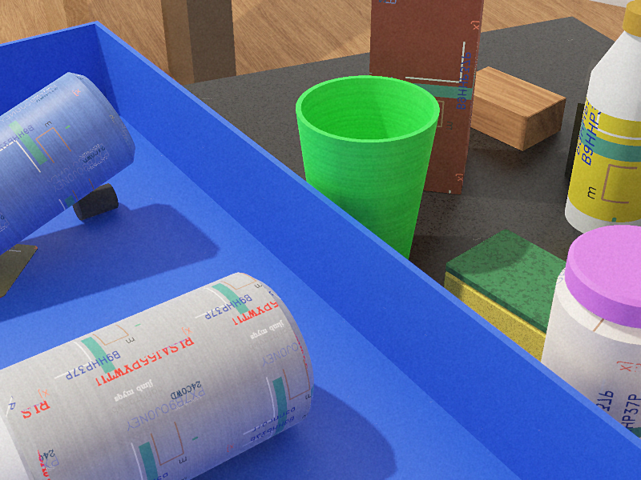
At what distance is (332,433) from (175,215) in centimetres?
22.6

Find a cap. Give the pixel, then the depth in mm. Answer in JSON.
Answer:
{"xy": [96, 202], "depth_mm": 602}

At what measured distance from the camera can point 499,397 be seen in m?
0.418

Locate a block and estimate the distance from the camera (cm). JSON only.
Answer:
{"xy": [514, 110], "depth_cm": 67.9}

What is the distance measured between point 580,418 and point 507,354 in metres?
0.044

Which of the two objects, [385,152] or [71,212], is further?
[71,212]

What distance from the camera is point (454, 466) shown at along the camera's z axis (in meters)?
0.434

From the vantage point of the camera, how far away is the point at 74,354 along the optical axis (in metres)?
0.383

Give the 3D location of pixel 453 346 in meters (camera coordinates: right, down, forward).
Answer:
(0.066, 0.053, 0.436)

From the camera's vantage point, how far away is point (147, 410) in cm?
37.3

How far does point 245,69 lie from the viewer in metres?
2.270

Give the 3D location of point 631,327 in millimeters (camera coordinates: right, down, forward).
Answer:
(132, 37, 373)

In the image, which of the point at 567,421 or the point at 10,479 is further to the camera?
the point at 567,421

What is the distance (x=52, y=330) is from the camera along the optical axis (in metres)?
0.517

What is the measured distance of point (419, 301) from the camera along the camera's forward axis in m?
0.448

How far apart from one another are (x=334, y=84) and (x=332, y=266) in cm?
11.4

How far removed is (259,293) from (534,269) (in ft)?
0.595

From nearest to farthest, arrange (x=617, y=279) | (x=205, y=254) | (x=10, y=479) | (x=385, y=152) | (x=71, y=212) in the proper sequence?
(x=10, y=479)
(x=617, y=279)
(x=385, y=152)
(x=205, y=254)
(x=71, y=212)

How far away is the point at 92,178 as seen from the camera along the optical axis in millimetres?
544
